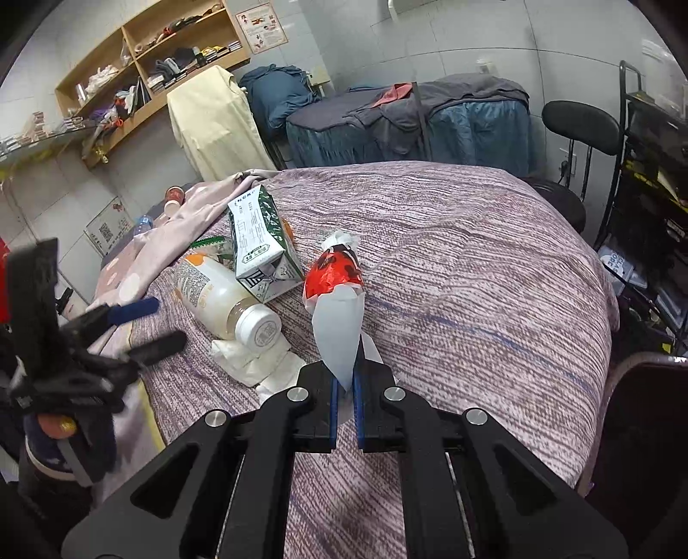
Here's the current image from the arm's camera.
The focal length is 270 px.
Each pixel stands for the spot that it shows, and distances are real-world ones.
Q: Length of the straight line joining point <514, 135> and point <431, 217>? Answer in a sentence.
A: My estimate is 74.3 cm.
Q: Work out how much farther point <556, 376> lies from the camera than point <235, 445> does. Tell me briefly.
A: Close to 4.6 cm.
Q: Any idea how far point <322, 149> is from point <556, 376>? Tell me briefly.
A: approx 133.8 cm
